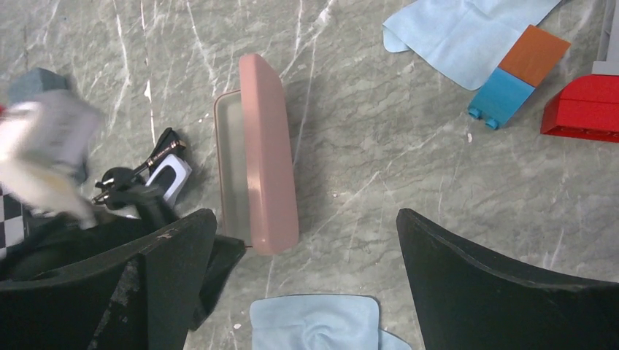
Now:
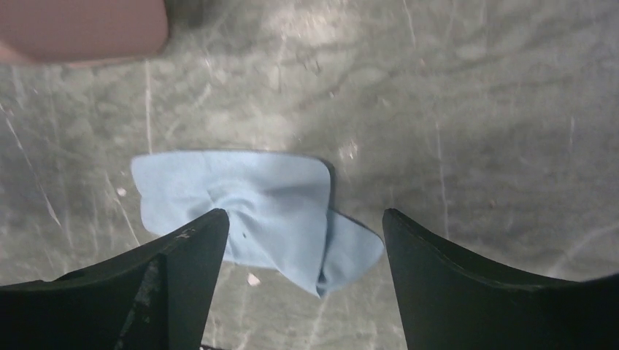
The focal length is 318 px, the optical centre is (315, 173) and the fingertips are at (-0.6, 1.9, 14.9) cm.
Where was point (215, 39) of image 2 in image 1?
[316, 237]
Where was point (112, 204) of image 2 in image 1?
[227, 336]
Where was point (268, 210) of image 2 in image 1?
[341, 331]
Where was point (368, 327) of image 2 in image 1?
out of view
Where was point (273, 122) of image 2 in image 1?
[345, 277]
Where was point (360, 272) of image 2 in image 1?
out of view
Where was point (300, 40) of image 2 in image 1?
[360, 238]
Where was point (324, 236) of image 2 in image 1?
[377, 347]
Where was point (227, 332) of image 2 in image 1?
out of view
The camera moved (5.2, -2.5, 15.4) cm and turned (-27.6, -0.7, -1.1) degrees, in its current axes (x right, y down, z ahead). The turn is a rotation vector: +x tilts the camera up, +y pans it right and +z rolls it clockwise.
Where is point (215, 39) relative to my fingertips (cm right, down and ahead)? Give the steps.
In image 1: (316, 237)
Lens distortion: small
Corrected for the turn = (316, 237) rotated by (27.6, 0.7, 1.1) degrees = (320, 81)
Disparity in x = 320 - 215 = 105 px
Pixels from centre = 320 - 315 = 5 px
Depth = (focal length * move right - pixels from centre * move ahead) / disparity = (318 * 5.2 - 5 * 15.4) / 105 = (1653.6 - 77) / 105 = 1576.6 / 105 = 15.0 cm
Right of the camera = (x - centre x) * depth / focal length = (215 - 315) * 15.0 / 318 = -4.7 cm
Down from the camera = (y - centre y) * depth / focal length = (39 - 173) * 15.0 / 318 = -6.3 cm
Offset = (right, down, depth) - fingertips = (-4.7, -6.3, 15.0) - (-0.6, 1.9, 14.9) = (-4.1, -8.2, 0.1) cm
Would the fingertips close on that exact spot? no
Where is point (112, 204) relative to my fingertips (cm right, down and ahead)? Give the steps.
In image 1: (227, 336)
Lens distortion: small
Corrected for the turn = (227, 336) rotated by (27.6, 0.7, 1.1) degrees = (239, 169)
Disparity in x = 239 - 112 = 127 px
Pixels from centre = 239 - 315 = -76 px
Depth = (focal length * move right - pixels from centre * move ahead) / disparity = (318 * 5.2 - (-76) * 15.4) / 127 = (1653.6 - (-1170.4)) / 127 = 2824 / 127 = 22.2 cm
Right of the camera = (x - centre x) * depth / focal length = (112 - 315) * 22.2 / 318 = -14.2 cm
Down from the camera = (y - centre y) * depth / focal length = (204 - 173) * 22.2 / 318 = 2.2 cm
Offset = (right, down, depth) - fingertips = (-14.2, 2.2, 22.2) - (-0.6, 1.9, 14.9) = (-13.6, 0.3, 7.3) cm
Would the fingertips close on that exact spot? no
